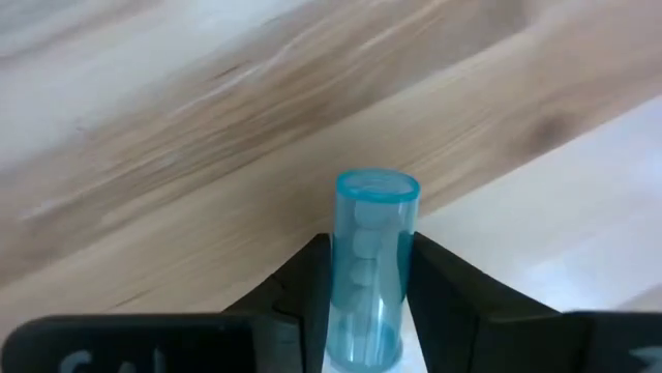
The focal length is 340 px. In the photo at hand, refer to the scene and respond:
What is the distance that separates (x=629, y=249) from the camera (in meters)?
0.139

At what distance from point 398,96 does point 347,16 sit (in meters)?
0.027

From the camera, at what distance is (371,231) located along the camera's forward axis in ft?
0.293

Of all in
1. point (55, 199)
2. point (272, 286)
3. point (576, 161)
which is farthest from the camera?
point (576, 161)

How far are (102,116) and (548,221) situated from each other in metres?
0.152

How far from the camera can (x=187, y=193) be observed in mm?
99

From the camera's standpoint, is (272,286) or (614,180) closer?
(272,286)

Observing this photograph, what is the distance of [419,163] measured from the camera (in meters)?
0.110

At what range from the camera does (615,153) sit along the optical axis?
123mm

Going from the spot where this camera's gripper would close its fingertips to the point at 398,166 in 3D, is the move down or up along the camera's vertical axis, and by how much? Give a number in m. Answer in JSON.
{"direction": "up", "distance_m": 0.027}

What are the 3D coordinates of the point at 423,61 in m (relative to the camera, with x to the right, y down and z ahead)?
(0.027, -0.039, 0.101)

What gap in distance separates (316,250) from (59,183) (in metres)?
0.074

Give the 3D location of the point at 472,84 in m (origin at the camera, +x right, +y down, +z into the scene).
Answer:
(0.044, -0.033, 0.106)

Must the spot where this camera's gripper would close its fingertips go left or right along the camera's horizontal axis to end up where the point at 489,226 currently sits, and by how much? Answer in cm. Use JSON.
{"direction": "right", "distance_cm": 4.7}

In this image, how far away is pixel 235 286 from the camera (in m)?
0.111

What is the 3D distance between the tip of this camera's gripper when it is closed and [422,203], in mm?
25

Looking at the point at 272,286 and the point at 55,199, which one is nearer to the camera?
the point at 272,286

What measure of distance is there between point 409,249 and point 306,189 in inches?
1.42

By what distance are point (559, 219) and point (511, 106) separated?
0.051 metres

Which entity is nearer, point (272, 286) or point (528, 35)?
point (272, 286)

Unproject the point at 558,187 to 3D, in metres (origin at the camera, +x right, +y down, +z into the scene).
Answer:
(0.083, -0.001, 0.123)

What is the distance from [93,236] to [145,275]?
1.9cm

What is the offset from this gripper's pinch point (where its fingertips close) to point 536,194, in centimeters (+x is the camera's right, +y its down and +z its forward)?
(6.4, -1.7, 1.3)

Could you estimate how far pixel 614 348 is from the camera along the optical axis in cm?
3.5

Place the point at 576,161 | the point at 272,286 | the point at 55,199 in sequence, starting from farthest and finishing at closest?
1. the point at 576,161
2. the point at 55,199
3. the point at 272,286

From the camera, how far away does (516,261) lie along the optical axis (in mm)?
130

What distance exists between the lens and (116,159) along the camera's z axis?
0.093 meters
